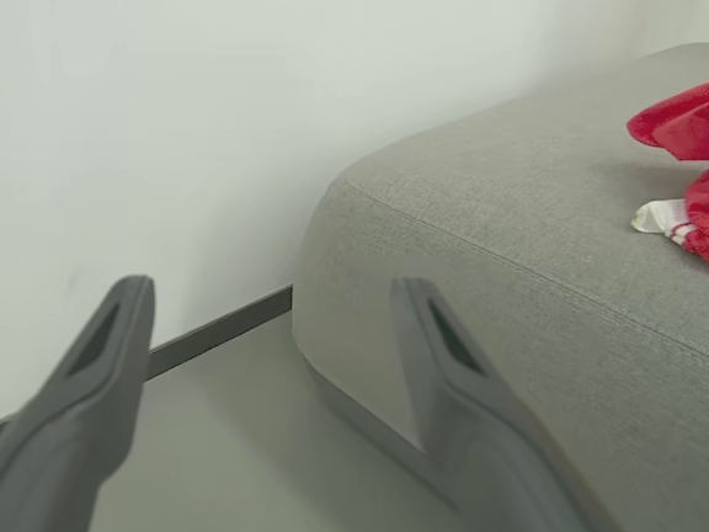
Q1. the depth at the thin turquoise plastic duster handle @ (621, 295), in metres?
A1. not in the image

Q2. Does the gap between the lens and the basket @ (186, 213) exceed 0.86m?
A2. not in view

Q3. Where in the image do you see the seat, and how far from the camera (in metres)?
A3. (607, 338), 0.475m

